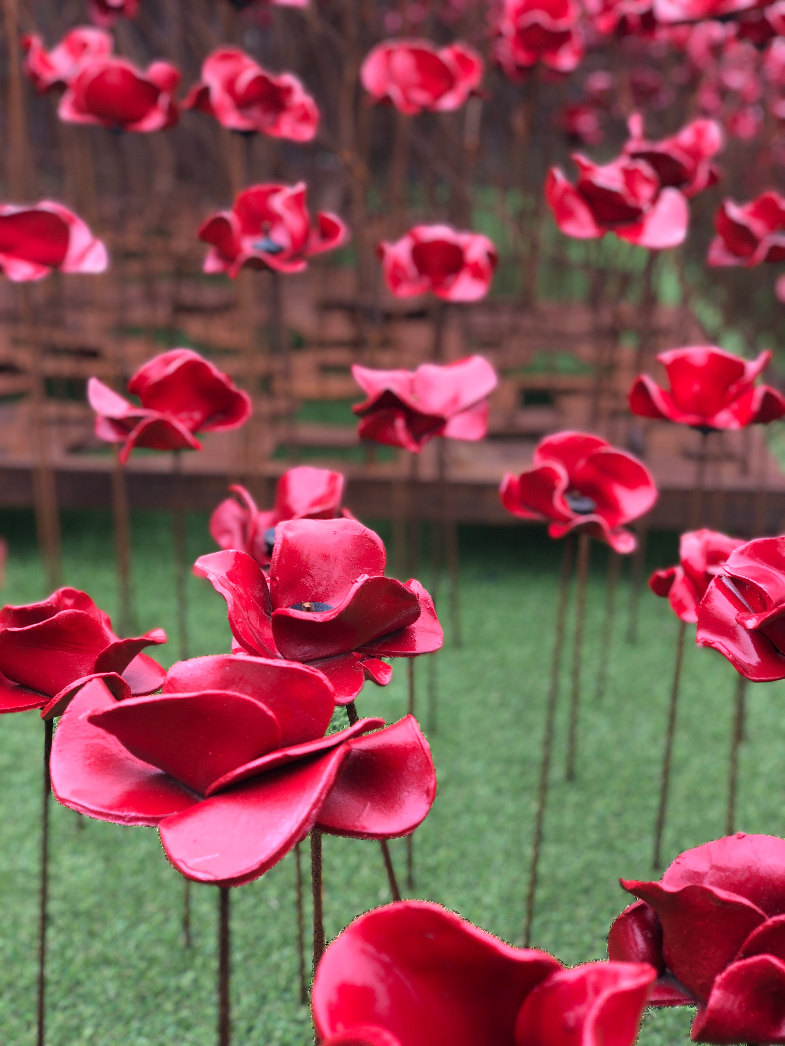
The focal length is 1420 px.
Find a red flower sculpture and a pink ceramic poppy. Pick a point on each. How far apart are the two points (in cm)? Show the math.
Red flower sculpture: at (239, 767), depth ≈ 54.0 cm
Pink ceramic poppy: at (169, 405), depth ≈ 89.3 cm
Difference across the image ≈ 18.6 cm
Depth difference = 89.3 - 54.0 = 35.3 cm
Distance = √(difference across the image² + depth difference²) = √(18.6² + 35.3²) = 39.9 cm
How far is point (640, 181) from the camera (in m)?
1.107
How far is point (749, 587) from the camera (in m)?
0.622
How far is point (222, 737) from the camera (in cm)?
53.7
